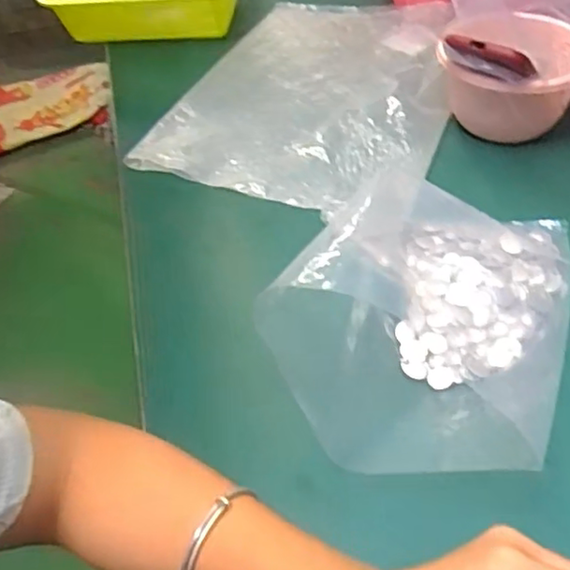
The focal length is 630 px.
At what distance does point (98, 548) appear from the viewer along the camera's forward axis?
359 millimetres

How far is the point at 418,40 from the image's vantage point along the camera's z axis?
778 mm

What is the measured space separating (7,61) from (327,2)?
202.6 centimetres

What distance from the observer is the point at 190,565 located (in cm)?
33.7

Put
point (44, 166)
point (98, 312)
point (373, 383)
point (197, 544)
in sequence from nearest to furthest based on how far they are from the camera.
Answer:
1. point (197, 544)
2. point (373, 383)
3. point (98, 312)
4. point (44, 166)

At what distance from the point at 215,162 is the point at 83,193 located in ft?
4.060

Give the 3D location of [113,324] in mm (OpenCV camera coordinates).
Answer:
(-431, 97, 1608)

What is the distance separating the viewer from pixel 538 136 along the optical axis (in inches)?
25.17

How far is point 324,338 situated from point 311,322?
0.050 ft

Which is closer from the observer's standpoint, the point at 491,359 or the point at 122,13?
the point at 491,359

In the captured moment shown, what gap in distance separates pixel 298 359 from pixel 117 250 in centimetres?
137.2

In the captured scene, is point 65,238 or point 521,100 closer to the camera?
point 521,100

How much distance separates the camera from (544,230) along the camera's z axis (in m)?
0.540

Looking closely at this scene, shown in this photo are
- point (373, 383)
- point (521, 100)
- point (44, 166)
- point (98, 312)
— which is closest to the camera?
point (373, 383)

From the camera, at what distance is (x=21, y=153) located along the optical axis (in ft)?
6.632

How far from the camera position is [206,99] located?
743 mm

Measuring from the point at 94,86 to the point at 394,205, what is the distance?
1771mm

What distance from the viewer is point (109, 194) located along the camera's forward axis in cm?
176.3

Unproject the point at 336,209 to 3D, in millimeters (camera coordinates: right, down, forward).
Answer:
(49, -71, 585)

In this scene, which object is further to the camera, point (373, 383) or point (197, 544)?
point (373, 383)

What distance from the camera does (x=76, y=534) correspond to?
36.3 cm

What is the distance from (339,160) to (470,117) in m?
0.148

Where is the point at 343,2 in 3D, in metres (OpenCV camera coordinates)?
(0.086, -0.411, 0.882)
